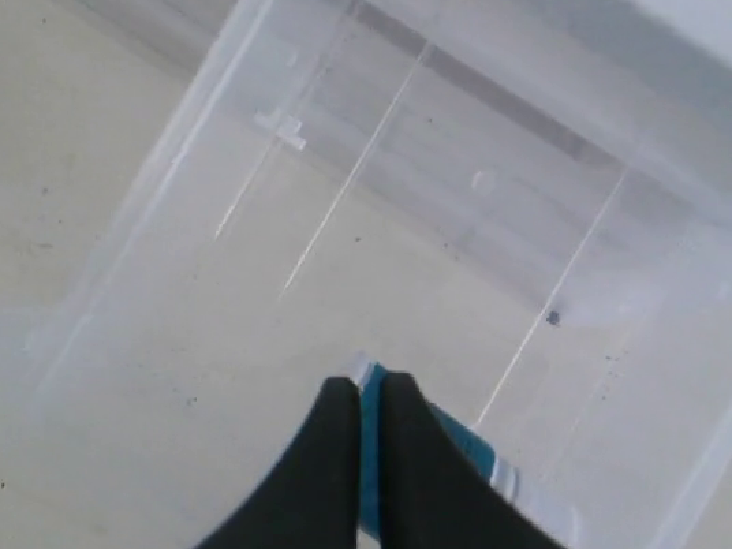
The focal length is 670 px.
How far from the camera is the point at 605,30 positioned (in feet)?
0.434

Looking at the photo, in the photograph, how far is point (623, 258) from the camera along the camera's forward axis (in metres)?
0.266

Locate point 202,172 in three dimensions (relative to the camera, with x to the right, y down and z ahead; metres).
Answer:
(-0.087, -0.054, 0.356)

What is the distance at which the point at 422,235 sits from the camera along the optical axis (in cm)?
36.0

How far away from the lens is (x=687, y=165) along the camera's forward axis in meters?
0.181

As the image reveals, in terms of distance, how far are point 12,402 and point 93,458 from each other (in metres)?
0.048

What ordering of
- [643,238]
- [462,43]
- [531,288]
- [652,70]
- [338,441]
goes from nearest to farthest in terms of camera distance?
1. [338,441]
2. [652,70]
3. [462,43]
4. [643,238]
5. [531,288]

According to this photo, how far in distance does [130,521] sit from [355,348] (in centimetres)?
13.5

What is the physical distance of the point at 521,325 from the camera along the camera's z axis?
35.6 cm

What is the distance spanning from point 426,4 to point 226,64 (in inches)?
5.60

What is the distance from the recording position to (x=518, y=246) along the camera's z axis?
1.010ft

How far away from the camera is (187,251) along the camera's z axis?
35.0 centimetres

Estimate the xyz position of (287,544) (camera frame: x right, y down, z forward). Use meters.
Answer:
(-0.008, 0.027, 0.070)

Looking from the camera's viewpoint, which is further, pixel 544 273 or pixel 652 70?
pixel 544 273

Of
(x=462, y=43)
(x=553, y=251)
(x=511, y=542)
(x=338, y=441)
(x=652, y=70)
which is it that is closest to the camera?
(x=511, y=542)

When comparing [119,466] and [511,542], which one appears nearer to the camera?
[511,542]

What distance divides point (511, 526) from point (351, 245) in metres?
0.287

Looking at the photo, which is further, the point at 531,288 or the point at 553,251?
the point at 531,288

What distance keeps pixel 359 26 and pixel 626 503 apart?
26.9cm

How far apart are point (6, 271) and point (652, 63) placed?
0.321m

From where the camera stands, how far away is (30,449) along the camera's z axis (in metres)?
0.334

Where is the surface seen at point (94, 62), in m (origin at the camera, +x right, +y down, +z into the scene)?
(-0.146, -0.115, 0.361)

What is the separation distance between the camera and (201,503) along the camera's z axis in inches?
13.18
